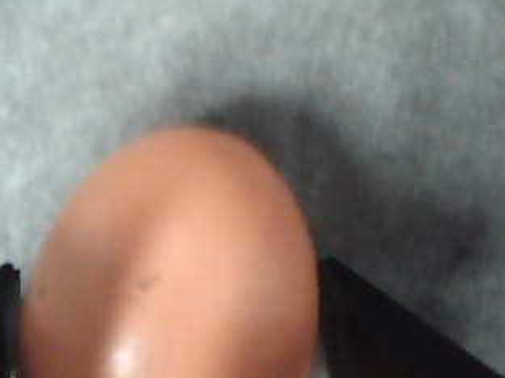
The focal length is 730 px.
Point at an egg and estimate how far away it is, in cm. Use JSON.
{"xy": [166, 330], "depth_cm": 9.1}
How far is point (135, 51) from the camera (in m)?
0.135
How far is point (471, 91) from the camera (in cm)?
12.2
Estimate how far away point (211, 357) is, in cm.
9.0
